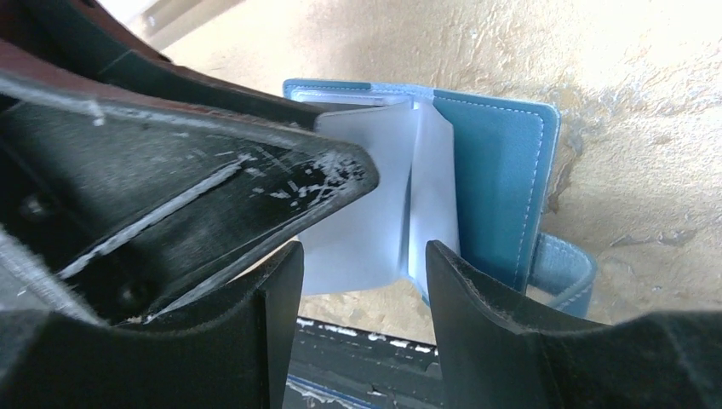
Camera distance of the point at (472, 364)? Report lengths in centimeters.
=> about 8.5cm
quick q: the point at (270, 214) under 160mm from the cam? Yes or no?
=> yes
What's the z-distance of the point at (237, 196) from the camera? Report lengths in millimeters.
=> about 98mm
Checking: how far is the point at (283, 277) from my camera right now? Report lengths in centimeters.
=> about 11.3cm
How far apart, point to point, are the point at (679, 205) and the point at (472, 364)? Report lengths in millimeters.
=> about 103mm
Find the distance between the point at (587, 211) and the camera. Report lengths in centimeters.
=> about 14.6cm
